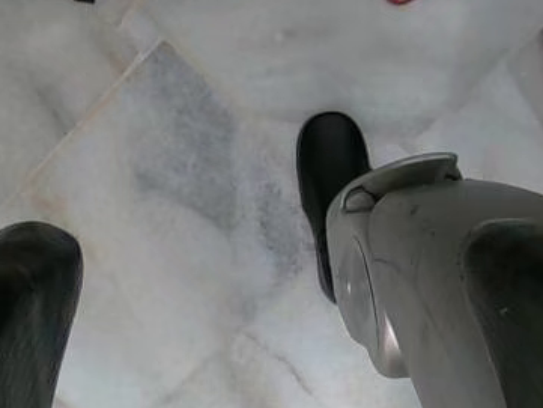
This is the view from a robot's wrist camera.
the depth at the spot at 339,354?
64.5cm
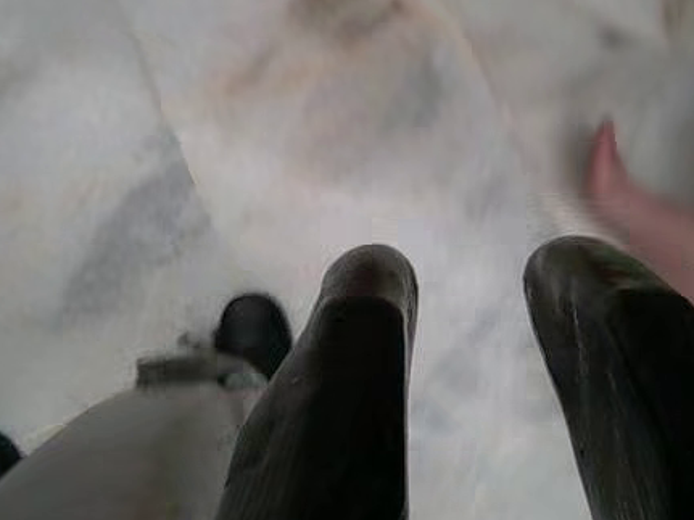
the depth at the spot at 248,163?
65.4cm
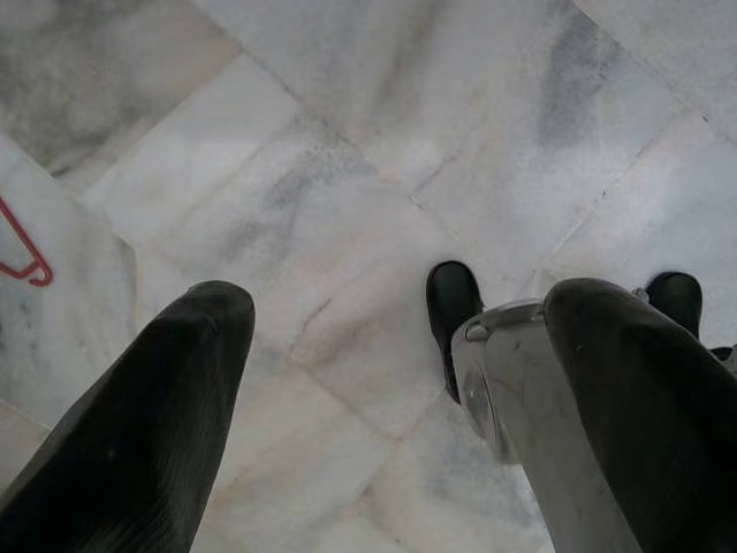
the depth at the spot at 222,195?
64.0cm
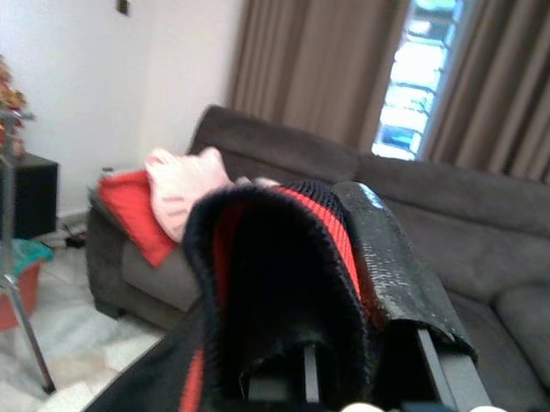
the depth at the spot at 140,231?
105.5cm
